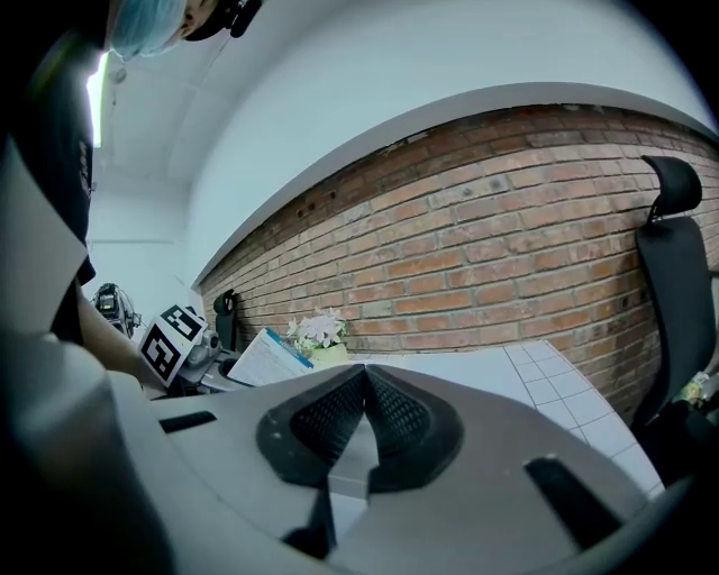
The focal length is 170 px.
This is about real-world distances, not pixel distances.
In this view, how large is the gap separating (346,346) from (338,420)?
24.23 inches

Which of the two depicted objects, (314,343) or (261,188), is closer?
(314,343)

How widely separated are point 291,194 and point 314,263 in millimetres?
313

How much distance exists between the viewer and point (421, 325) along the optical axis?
50.3 cm

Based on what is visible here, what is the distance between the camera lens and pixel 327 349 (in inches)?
20.03

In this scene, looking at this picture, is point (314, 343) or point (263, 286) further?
point (263, 286)

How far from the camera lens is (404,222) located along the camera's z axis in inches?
19.83

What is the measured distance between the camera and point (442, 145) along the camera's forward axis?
41.6 centimetres

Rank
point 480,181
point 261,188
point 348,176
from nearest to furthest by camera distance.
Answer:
point 480,181, point 348,176, point 261,188

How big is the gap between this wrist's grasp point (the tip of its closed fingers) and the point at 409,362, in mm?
439

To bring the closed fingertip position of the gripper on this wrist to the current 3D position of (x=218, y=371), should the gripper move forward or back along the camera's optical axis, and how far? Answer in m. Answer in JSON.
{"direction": "forward", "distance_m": 0.065}

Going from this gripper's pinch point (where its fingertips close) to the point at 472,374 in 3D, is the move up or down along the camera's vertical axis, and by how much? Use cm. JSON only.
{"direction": "down", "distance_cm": 15.5}

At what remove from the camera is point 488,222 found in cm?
38.8

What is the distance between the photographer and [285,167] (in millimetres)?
566

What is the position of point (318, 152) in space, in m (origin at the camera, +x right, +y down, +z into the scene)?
(-0.145, -0.446, 0.478)

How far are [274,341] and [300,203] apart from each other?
0.712m

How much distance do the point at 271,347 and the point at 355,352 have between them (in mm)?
479

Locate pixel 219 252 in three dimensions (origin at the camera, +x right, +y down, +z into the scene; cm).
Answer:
(-106.2, -24.1, 104.2)

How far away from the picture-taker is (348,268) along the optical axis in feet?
2.034

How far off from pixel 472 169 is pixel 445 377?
0.573m

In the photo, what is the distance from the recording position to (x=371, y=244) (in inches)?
22.36

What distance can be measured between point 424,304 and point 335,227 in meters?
0.432

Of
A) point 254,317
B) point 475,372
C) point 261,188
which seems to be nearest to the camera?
point 475,372

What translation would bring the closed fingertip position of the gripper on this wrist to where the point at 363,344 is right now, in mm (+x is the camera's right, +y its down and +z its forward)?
(14, 172, 508)

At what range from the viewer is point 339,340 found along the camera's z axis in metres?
0.499

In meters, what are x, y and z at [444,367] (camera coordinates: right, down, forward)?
(0.217, 0.219, 0.393)
